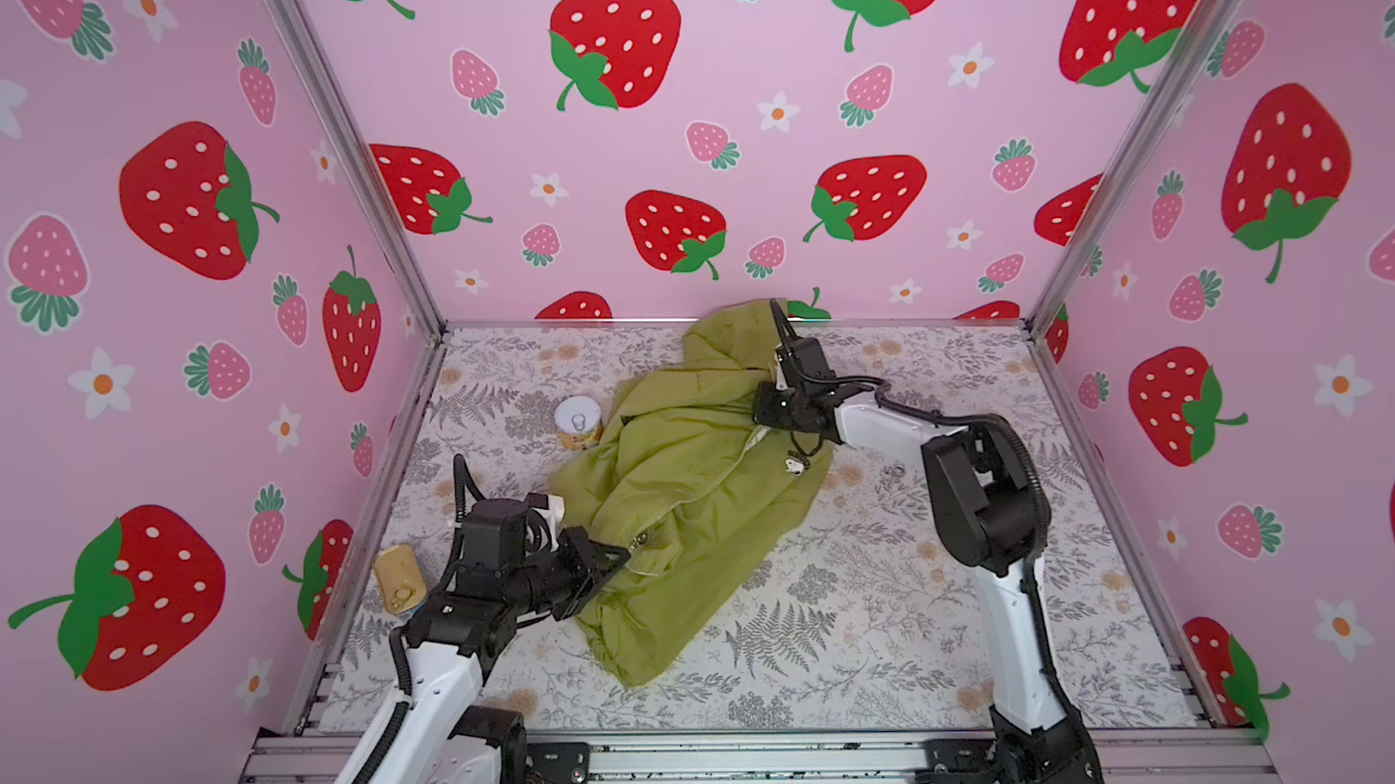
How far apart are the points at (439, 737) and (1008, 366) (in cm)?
107.4
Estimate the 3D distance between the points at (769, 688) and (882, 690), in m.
0.146
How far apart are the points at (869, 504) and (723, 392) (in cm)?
29.1
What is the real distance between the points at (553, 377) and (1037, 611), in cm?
84.4
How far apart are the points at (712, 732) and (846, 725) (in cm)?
16.9
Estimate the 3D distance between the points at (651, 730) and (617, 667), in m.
0.087
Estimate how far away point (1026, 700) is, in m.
0.639
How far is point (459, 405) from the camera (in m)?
1.121
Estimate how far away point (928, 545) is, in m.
0.949
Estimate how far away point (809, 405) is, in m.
0.849
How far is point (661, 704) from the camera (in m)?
0.813
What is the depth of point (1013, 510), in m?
0.603
